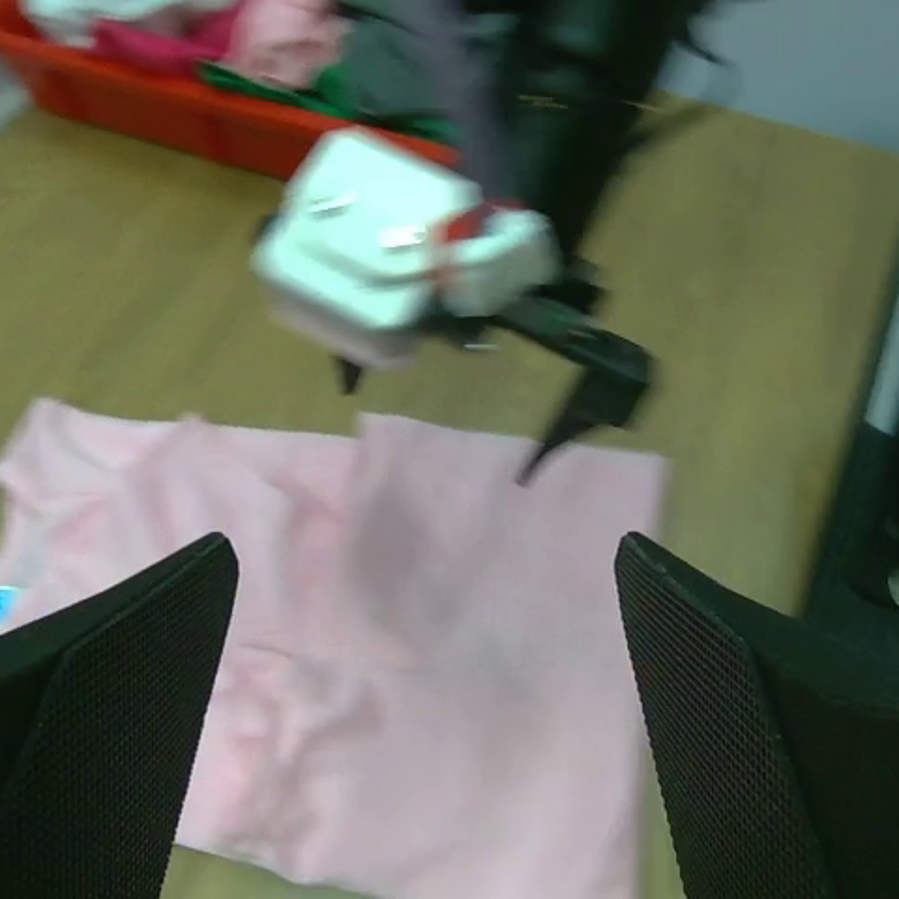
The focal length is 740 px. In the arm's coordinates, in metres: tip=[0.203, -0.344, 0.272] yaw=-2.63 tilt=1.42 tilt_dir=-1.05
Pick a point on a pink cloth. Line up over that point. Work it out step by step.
Pink cloth: pixel (424, 731)
Where the gripper would land: (468, 757)
Gap right in the picture ≈ -0.022 m
Gap up in the picture ≈ 0.012 m
Picture right, in the arm's axes = (cos(yaw), sin(yaw)) = (cos(-2.63), sin(-2.63)) = (-0.872, -0.490)
Picture up, in the arm's axes = (-sin(yaw), cos(yaw)) = (0.490, -0.872)
Move = gap right * picture right + gap up * picture up = -0.022 * (-0.872, -0.490) + 0.012 * (0.490, -0.872) = (0.025, 0.000) m
Goal = tip + move = (0.203, -0.344) + (0.025, 0.000) = (0.228, -0.344) m
Distance to move = sqrt(0.025^2 + 0.000^2) = 0.025 m
Lined up before moving (within 0.02 m)? 0.025 >= 0.02, so no
